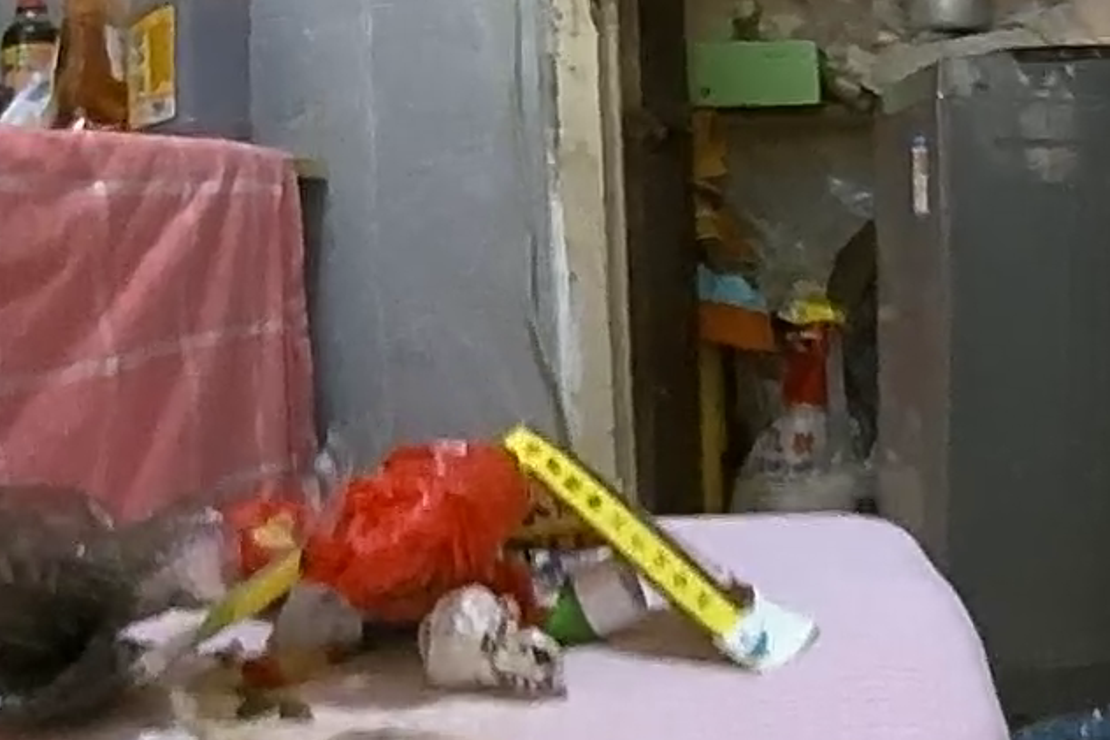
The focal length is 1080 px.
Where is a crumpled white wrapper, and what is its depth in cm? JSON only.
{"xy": [489, 644], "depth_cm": 38.2}
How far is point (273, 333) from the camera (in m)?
0.79
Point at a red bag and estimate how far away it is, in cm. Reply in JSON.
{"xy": [425, 526], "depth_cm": 37.5}
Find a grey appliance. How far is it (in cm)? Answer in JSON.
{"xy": [1081, 334], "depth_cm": 120.8}
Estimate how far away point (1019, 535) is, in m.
1.27
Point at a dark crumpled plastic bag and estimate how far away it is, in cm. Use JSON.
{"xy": [32, 580], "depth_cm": 33.7}
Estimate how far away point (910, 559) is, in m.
0.54
